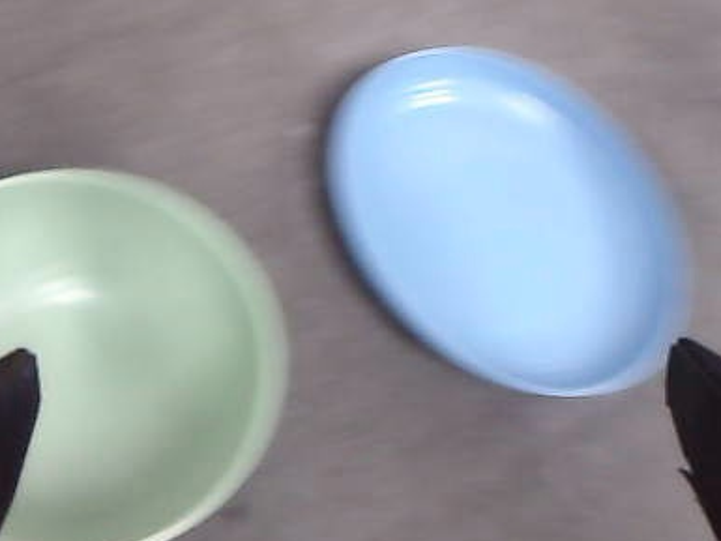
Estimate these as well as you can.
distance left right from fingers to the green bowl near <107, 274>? 10.4 cm to the left
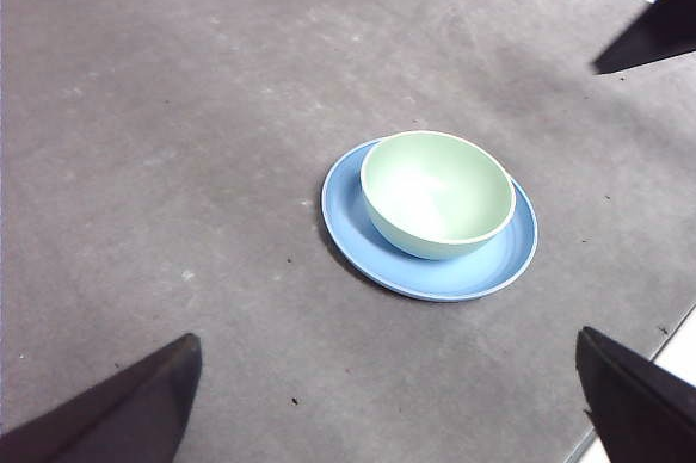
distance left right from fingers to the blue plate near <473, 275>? 7.1 cm to the right
